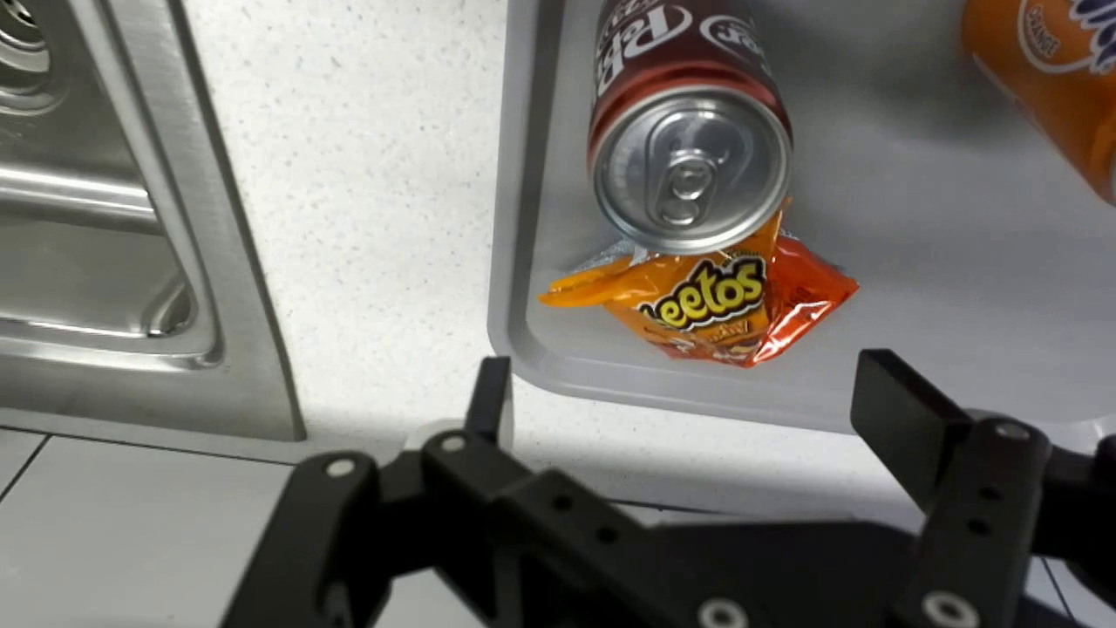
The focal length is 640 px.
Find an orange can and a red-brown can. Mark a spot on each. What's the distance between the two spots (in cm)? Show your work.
Orange can: pixel (1040, 42), depth ≈ 19.0 cm
Red-brown can: pixel (691, 123), depth ≈ 16.3 cm
Difference across the image ≈ 11.4 cm
Depth difference = 19.0 − 16.3 = 2.7 cm
Straight-line distance = √(difference across the image² + depth difference²) = √(11.4² + 2.7²) = 11.7 cm
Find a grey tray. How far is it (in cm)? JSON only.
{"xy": [943, 203], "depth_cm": 29.5}
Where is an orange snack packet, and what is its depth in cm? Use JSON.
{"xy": [722, 306], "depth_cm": 26.6}
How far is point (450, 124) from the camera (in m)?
0.287
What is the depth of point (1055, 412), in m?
0.390
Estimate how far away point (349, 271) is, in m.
0.356
